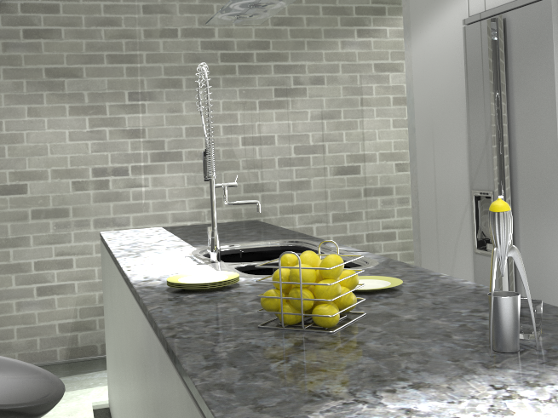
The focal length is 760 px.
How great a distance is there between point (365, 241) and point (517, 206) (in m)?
2.34

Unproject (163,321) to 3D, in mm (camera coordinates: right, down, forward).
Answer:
(-276, 269, 1838)

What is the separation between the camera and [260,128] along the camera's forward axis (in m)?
5.55

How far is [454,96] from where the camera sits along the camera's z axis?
4.11 meters

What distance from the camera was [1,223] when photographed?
16.7ft

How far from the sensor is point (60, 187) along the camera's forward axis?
5.18 m

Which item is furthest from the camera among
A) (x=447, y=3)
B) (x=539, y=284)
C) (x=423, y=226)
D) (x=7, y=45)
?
(x=7, y=45)

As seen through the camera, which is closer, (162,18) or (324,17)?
(162,18)

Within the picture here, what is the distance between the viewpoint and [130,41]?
525 centimetres

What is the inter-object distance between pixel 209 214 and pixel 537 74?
9.14 ft

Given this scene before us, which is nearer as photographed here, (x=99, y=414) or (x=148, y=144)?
(x=99, y=414)

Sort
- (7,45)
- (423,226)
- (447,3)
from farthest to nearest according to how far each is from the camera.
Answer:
(7,45)
(423,226)
(447,3)

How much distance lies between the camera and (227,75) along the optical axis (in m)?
5.46

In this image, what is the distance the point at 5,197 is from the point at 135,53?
133cm

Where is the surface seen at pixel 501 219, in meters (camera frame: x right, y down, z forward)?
(0.41, 0.02, 1.40)

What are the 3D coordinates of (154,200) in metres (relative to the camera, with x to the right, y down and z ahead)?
(-0.88, -0.06, 5.37)

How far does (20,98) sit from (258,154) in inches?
67.0

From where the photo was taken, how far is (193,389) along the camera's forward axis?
52.5 inches

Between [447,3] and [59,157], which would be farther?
[59,157]

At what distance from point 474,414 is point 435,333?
1.58ft

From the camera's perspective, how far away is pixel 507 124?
140 inches

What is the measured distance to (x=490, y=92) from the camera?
3.66 meters

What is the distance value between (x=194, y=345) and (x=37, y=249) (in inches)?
152
